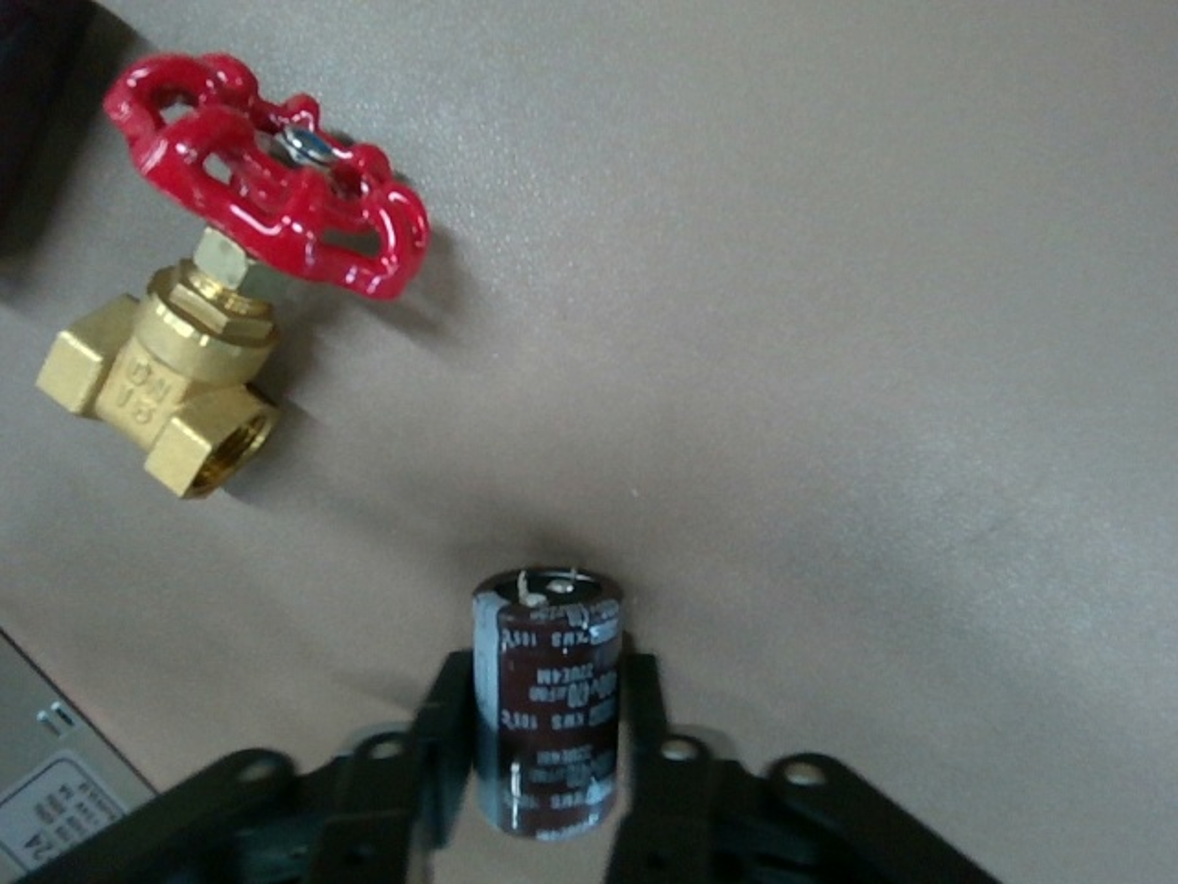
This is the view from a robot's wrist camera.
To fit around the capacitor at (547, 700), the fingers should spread 2.8 centimetres.
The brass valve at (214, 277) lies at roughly 12.2 centimetres from the camera.
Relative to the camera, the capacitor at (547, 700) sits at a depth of 13.2 centimetres.
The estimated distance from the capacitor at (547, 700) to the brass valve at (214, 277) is 9.6 centimetres.
